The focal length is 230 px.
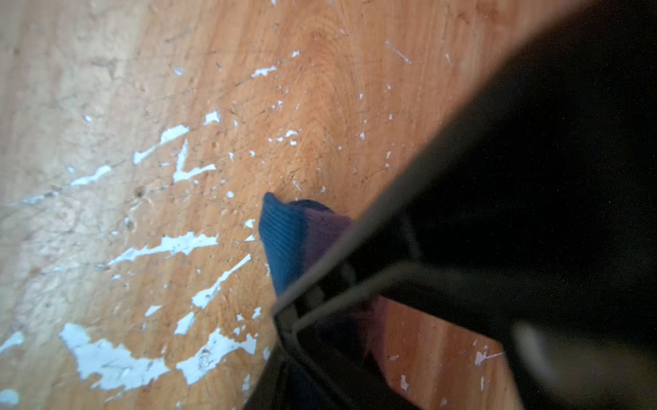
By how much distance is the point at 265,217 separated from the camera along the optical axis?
0.105 m

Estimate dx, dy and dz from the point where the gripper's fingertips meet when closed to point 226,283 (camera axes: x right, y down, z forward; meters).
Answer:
(-0.042, -0.015, 0.010)

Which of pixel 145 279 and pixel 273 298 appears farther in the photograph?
pixel 273 298

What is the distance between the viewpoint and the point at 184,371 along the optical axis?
99 millimetres

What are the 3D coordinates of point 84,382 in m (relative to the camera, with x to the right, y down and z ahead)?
(-0.088, 0.064, 0.085)

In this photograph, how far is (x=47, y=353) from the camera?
81mm

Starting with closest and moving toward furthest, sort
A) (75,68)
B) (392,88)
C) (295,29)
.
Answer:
(75,68), (295,29), (392,88)

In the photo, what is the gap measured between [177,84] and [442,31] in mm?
162

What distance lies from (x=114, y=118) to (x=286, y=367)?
0.103 metres

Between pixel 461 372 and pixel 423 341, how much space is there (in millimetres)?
52

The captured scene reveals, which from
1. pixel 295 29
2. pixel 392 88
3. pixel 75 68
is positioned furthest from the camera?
pixel 392 88

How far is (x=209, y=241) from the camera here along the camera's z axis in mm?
101

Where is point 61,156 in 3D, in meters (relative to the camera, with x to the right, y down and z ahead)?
(-0.091, -0.014, 0.081)

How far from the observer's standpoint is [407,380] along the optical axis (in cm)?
15.1

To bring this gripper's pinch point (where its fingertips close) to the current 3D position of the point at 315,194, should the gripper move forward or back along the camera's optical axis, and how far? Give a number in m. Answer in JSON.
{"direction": "forward", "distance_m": 0.026}

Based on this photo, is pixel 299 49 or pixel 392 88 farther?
pixel 392 88

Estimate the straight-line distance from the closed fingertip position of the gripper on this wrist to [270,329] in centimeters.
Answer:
3.2

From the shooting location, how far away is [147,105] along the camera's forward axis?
90 millimetres

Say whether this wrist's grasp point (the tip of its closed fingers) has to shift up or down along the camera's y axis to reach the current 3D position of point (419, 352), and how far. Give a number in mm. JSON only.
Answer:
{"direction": "down", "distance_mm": 47}

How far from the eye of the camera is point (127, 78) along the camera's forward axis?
0.286 ft

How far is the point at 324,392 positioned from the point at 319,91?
11.6 cm

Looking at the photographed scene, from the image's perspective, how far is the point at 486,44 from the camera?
17.0 centimetres

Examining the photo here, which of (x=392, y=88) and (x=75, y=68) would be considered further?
(x=392, y=88)

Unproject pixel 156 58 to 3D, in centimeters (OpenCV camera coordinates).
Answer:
(-6.5, -5.2, 9.1)

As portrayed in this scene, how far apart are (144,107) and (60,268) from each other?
2.45 inches

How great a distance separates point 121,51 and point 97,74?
12mm

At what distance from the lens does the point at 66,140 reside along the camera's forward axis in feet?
0.266
